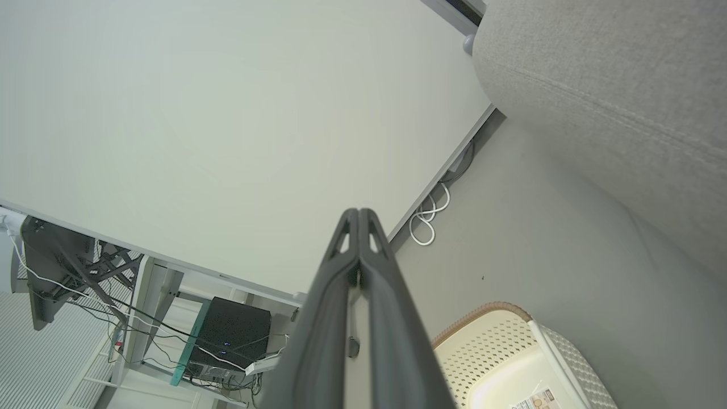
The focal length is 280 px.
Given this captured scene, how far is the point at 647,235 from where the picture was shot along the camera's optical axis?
0.394m

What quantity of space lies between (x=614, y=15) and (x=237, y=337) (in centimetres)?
229.6

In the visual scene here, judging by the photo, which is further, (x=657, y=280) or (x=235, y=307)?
(x=235, y=307)

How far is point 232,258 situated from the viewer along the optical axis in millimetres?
900

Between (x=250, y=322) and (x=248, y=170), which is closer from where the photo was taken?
(x=248, y=170)

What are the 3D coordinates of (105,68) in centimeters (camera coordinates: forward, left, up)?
(57.9, 55.8, 29.3)

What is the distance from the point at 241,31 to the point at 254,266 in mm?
685

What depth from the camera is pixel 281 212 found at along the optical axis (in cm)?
82.6

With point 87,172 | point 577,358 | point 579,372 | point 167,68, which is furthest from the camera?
point 87,172

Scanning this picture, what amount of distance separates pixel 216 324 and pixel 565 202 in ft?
7.001

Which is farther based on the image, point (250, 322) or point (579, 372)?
point (250, 322)

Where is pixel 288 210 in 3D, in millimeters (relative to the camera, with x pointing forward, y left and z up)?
(825, 215, -24)

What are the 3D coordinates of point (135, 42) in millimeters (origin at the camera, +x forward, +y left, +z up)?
(561, 476, 337)

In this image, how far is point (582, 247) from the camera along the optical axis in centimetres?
47.1

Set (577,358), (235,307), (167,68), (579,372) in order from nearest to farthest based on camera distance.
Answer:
(579,372)
(577,358)
(167,68)
(235,307)

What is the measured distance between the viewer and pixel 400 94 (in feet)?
2.237

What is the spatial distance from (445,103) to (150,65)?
26.94 inches

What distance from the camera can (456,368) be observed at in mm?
504

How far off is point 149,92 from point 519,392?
0.956m

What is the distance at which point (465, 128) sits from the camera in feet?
2.457

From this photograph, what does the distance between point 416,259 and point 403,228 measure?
159 mm

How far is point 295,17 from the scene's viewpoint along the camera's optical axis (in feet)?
1.884

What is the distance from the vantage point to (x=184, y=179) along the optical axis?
0.738 m
